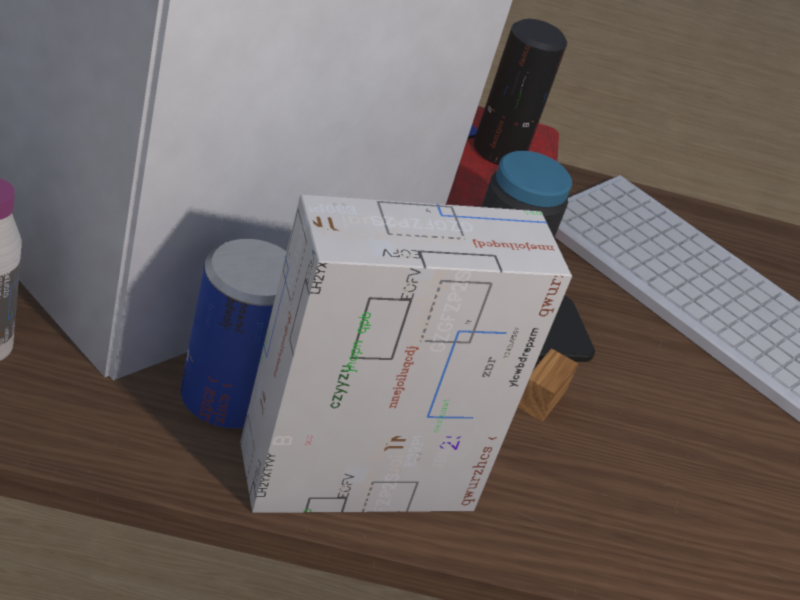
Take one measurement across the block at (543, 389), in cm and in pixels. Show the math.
Physical size ≈ 5.4 cm
Edge pixels: (530, 414), (563, 355)
Size in pixels = √((563 - 530)² + (414 - 355)²) = 68 px
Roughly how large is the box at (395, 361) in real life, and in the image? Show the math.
Physical size ≈ 16.6 cm
Edge pixels: (267, 330), (522, 392)
Size in pixels = √((522 - 267)² + (392 - 330)²) = 262 px
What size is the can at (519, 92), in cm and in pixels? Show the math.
Physical size ≈ 13.9 cm
Edge pixels: (496, 163), (544, 21)
Size in pixels = √((544 - 496)² + (163 - 21)²) = 150 px
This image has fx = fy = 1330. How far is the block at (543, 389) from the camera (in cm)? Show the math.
Depth = focal length × physical size / size in pixels = 1330 × 5.4 / 68 = 105.6 cm
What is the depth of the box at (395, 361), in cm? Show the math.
Depth = focal length × physical size / size in pixels = 1330 × 16.6 / 262 = 84.3 cm
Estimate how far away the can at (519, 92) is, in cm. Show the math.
Depth = focal length × physical size / size in pixels = 1330 × 13.9 / 150 = 123.2 cm
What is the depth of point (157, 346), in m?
0.94
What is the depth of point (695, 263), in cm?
118.8
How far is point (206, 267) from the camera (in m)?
0.86
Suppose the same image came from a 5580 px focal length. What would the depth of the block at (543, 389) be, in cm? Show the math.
Depth = focal length × physical size / size in pixels = 5580 × 5.4 / 68 = 443.1 cm
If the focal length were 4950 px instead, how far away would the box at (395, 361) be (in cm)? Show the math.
Depth = focal length × physical size / size in pixels = 4950 × 16.6 / 262 = 313.6 cm
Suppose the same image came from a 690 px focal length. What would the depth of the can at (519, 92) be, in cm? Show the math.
Depth = focal length × physical size / size in pixels = 690 × 13.9 / 150 = 63.9 cm
